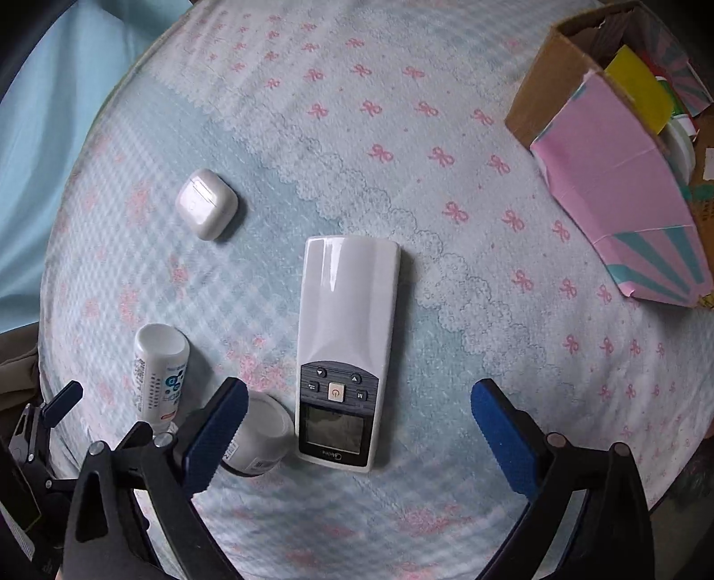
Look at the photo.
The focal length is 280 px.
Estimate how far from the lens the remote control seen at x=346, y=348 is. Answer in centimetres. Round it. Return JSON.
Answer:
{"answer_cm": 16}
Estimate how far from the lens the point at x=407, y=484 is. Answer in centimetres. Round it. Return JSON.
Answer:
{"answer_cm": 17}
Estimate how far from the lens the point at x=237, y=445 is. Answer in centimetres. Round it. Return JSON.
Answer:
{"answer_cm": 14}
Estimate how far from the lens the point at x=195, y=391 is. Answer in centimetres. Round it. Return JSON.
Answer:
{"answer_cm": 20}
